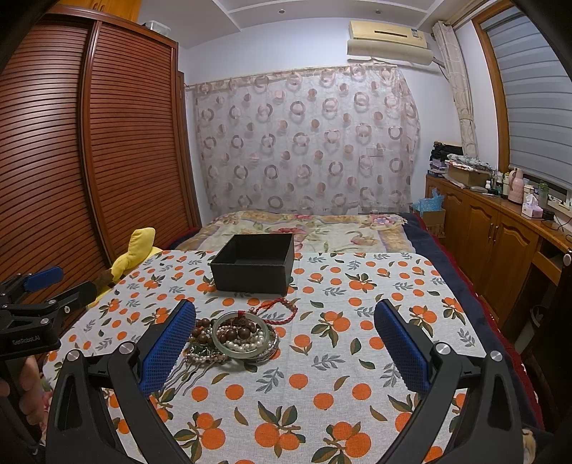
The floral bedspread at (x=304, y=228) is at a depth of 4.4 ft.
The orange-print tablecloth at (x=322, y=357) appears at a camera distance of 0.8 ft.
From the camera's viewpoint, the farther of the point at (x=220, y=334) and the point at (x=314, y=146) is the point at (x=314, y=146).
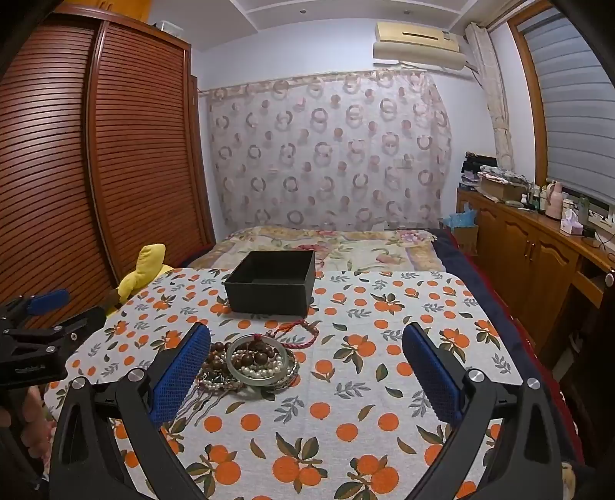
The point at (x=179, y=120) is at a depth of 3.5 ft.
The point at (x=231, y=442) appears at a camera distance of 0.6 ft.
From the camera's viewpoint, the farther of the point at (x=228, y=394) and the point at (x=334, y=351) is the point at (x=334, y=351).
